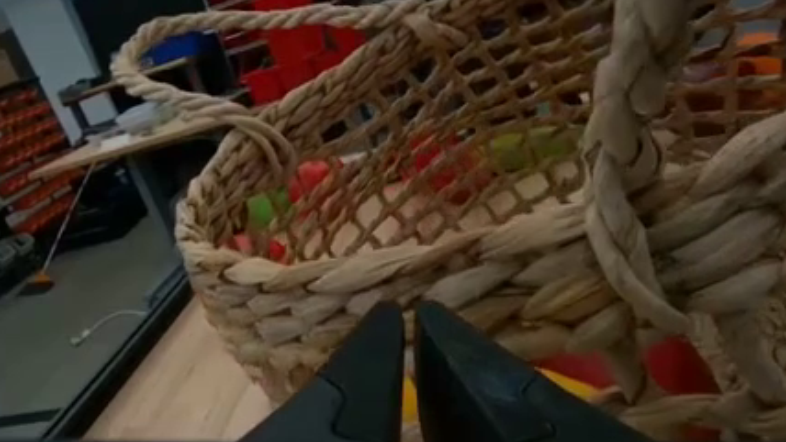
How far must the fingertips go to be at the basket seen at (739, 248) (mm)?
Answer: Approx. 54 millimetres.
